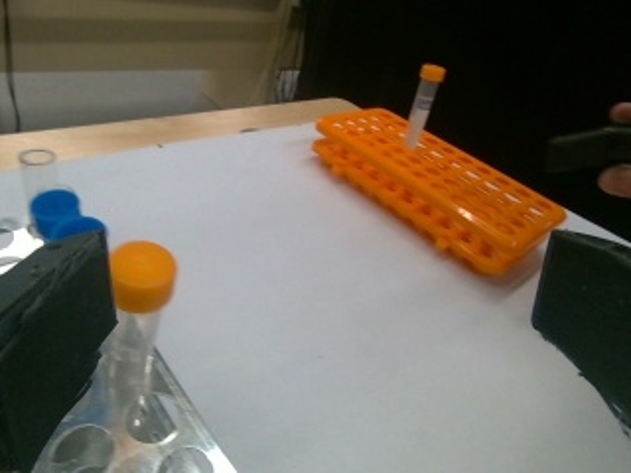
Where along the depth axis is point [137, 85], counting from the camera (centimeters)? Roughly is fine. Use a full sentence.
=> From the viewpoint of this photo, point [137, 85] is 215 centimetres away.
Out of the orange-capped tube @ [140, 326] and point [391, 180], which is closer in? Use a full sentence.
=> Between the orange-capped tube @ [140, 326] and point [391, 180], the one more in the foreground is the orange-capped tube @ [140, 326].
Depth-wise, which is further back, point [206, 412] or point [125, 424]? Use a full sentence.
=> Ranking point [206, 412] and point [125, 424] by depth, the farther comes out as point [206, 412].
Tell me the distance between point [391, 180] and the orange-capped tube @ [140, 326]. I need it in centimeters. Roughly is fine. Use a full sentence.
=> A straight line from point [391, 180] to the orange-capped tube @ [140, 326] would be 36 centimetres long.
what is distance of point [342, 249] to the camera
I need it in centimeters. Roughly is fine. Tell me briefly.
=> Point [342, 249] has a depth from the camera of 37 centimetres.
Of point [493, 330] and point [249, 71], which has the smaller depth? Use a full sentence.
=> Between point [249, 71] and point [493, 330], the nearer to the camera turns out to be point [493, 330].
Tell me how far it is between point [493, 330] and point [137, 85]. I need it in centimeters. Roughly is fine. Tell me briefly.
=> From point [493, 330] to point [137, 85] it is 227 centimetres.
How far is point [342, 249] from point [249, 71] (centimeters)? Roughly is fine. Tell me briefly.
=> Going straight from point [342, 249] to point [249, 71] covers 167 centimetres.
